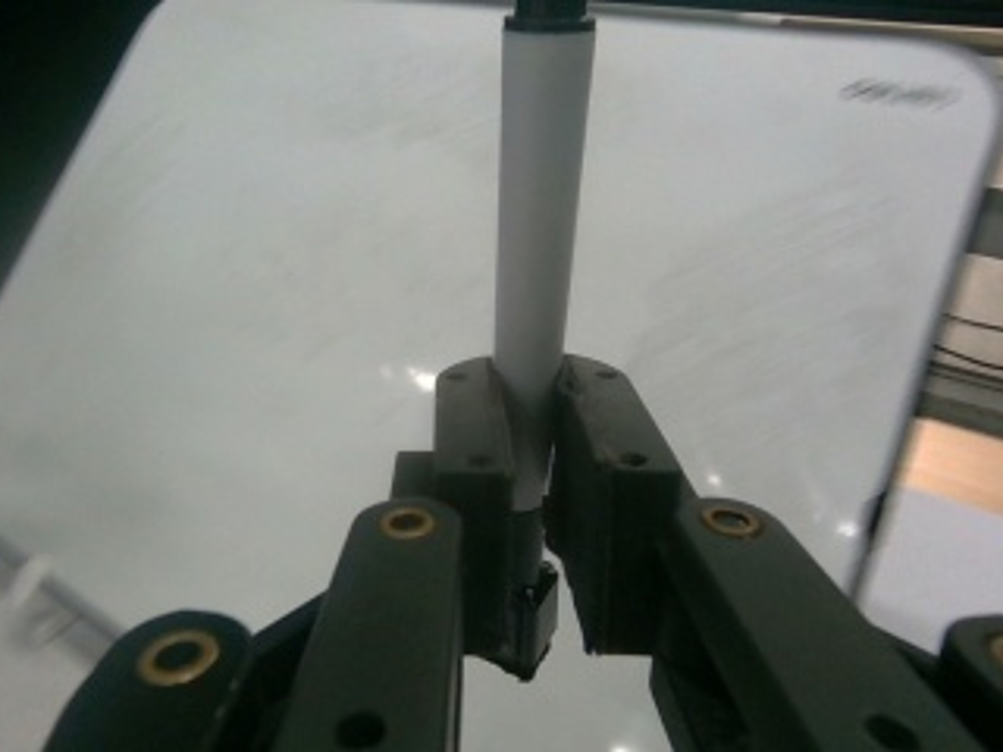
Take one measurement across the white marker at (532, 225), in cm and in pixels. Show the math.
Real size ≈ 1.0 cm
Opposite edges: (500, 225), (575, 227)
Size in the image = sqrt((575 - 500)^2 + (227 - 225)^2) = 75 px
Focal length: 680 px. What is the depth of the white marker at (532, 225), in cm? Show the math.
Depth = focal length * real size / size in the image = 680 * 1.0 / 75 = 9.1 cm
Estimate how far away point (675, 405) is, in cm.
21.3
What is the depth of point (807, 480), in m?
0.194
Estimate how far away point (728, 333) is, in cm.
21.4
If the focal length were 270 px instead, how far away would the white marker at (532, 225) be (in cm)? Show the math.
Depth = focal length * real size / size in the image = 270 * 1.0 / 75 = 3.6 cm
